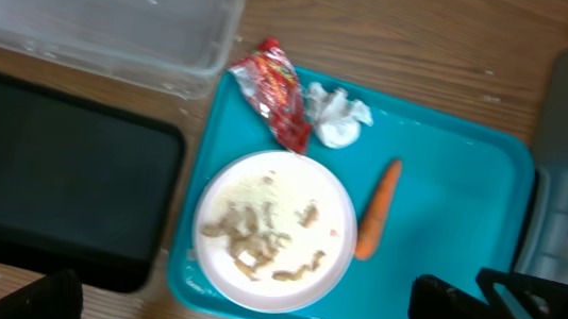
Prompt: Is the claim 'the black tray located at (40, 169) is not on the right side of the photo' correct?
Response: Yes

Prompt: Suppose the carrot located at (374, 218) and the red wrapper located at (263, 72) trade spots. Would the carrot located at (374, 218) then be the one farther left in the image?
Response: Yes

Prompt: To have a horizontal scan of the image reach the carrot located at (374, 218) only after the red wrapper located at (263, 72), should it begin at the left or right edge?
Response: Left

